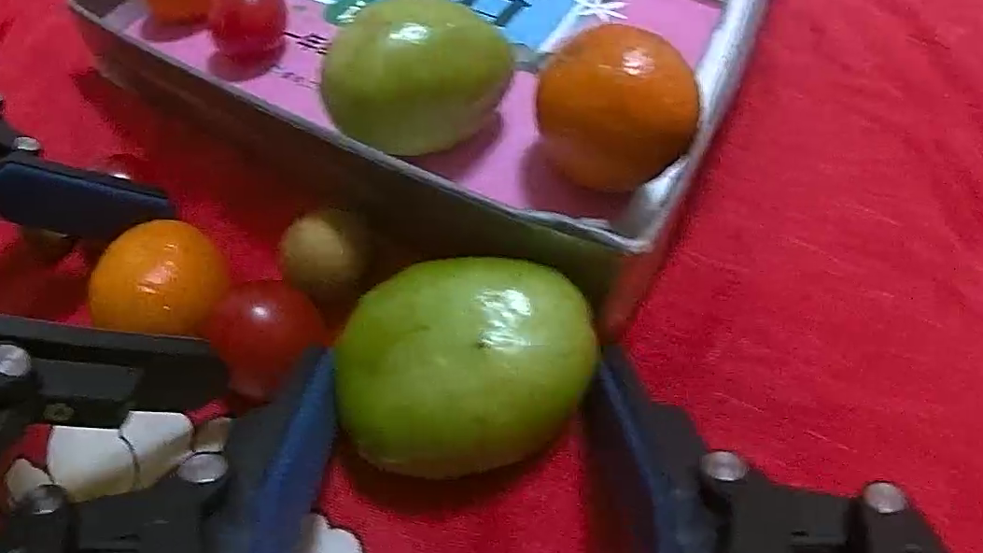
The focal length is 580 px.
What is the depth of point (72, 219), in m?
0.124
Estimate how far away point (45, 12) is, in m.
0.232
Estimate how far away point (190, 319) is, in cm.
11.5
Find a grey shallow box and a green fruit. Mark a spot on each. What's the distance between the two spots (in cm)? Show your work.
Grey shallow box: at (614, 255), depth ≈ 10.0 cm
Green fruit: at (464, 361), depth ≈ 9.3 cm
Gap in the image plane ≈ 3.2 cm
Depth gap = 10.0 − 9.3 = 0.7 cm
Total distance = √(gap in the image plane² + depth gap²) = √(3.2² + 0.7²) = 3.3 cm
